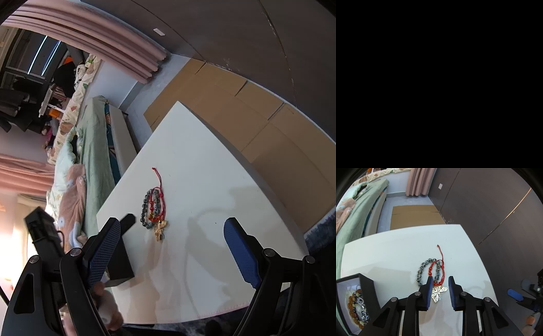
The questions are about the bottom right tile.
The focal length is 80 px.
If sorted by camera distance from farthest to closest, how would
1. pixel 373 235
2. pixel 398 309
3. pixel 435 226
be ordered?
pixel 435 226 → pixel 373 235 → pixel 398 309

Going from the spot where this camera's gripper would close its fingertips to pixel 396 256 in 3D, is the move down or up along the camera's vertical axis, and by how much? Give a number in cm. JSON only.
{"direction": "up", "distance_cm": 3.9}

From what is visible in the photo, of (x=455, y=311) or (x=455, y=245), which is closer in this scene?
(x=455, y=311)

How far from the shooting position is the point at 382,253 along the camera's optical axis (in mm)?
157

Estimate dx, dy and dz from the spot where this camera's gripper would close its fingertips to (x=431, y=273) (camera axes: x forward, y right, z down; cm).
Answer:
(4.5, -1.9, 0.1)

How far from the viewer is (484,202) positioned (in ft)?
1.44

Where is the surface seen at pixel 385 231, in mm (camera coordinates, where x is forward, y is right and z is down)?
(183, -157, -75)

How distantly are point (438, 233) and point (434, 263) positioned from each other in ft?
0.33

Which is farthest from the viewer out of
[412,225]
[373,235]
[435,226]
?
[412,225]

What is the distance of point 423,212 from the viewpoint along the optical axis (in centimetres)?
96.4

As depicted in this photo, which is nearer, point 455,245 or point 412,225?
point 455,245

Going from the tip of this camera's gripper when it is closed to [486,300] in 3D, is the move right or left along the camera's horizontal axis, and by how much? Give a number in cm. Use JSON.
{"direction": "right", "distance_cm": 4.8}

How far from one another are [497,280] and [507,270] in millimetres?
120

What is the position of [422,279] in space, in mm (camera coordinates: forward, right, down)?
(164, -37, 48)

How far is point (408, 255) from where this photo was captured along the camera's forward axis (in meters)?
0.18

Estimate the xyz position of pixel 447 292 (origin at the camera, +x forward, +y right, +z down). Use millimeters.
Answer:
(169, 17, 77)

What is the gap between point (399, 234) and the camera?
19.3cm

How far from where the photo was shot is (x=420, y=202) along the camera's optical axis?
108.4cm

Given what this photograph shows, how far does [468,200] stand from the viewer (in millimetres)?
562

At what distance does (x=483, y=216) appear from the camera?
0.50m

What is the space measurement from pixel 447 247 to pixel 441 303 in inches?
5.79

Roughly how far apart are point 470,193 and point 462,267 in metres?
0.72

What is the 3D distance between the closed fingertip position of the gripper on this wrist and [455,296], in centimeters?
5.6

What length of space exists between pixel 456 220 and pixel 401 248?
770 millimetres

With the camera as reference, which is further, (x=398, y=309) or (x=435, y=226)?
(x=435, y=226)

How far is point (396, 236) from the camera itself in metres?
0.19

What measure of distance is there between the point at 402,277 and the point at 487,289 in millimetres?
237
